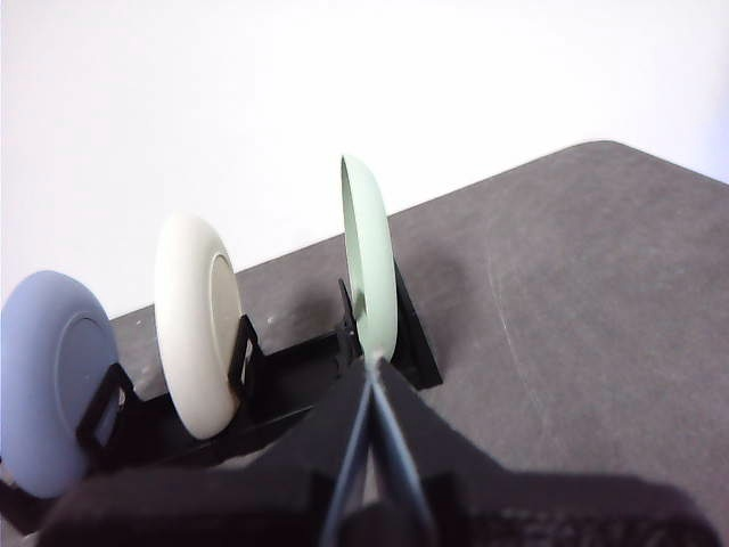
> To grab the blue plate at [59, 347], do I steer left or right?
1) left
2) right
1
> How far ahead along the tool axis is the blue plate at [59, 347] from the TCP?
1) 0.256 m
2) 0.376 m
1
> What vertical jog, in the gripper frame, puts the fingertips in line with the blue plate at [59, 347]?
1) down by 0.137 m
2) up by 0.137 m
1
